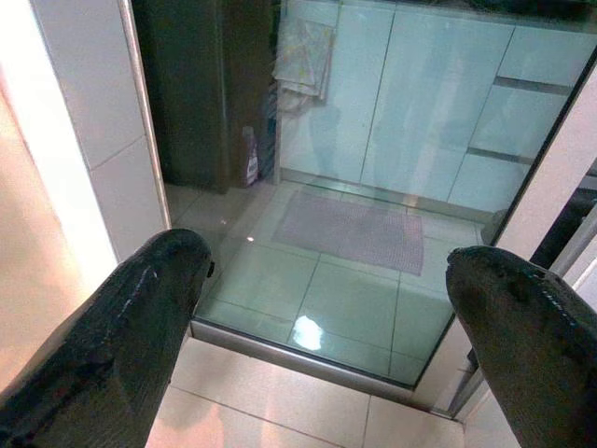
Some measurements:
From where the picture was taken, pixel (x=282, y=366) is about 92 cm away.
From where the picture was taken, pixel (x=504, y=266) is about 8 cm away.
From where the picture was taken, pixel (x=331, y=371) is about 89 cm away.
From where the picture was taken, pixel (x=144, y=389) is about 7 cm away.
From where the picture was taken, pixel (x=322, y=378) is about 90 cm away.
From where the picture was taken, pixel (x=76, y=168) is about 49 cm away.
